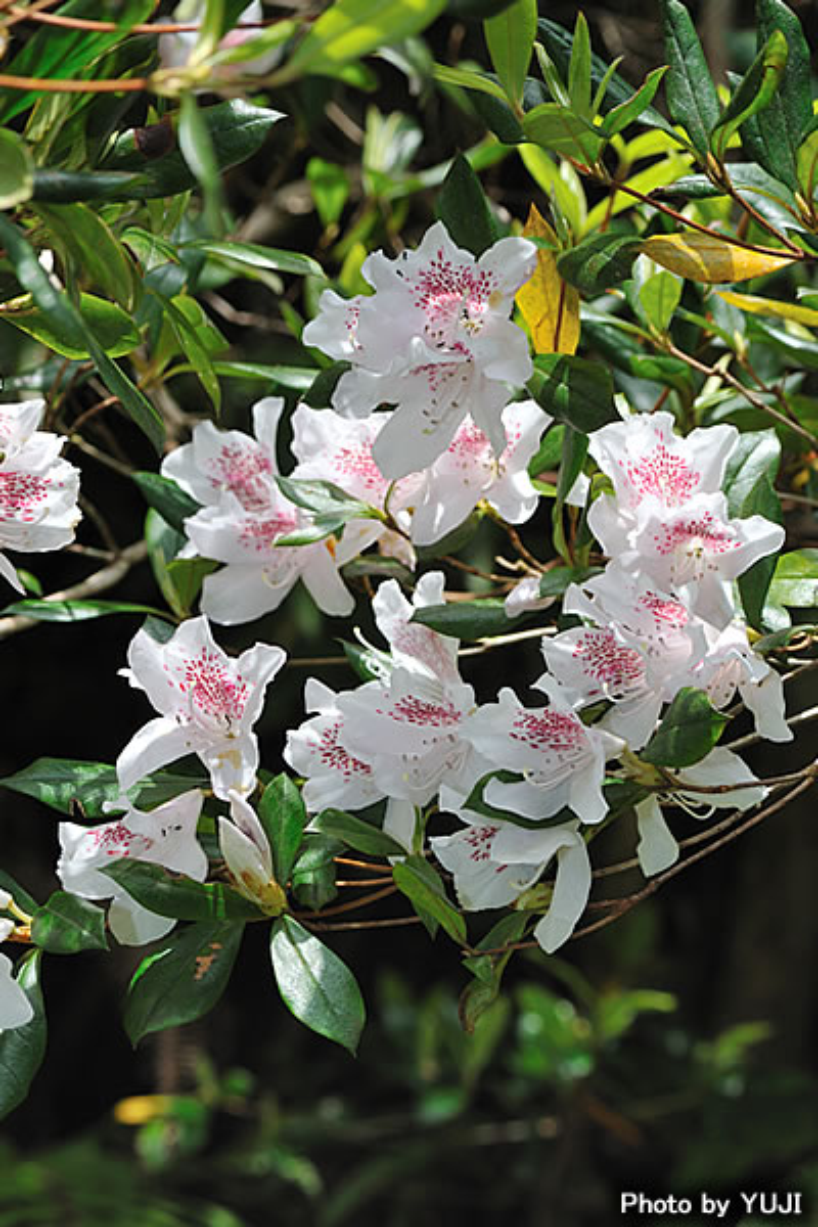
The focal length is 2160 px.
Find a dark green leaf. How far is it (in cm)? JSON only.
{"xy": [180, 894], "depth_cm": 61.2}
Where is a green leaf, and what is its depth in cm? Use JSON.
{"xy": [172, 168], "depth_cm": 60.2}
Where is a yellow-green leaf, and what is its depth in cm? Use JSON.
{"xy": [710, 258], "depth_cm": 64.1}
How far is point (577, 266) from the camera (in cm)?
61.1
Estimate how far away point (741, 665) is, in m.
0.588
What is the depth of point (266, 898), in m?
0.624
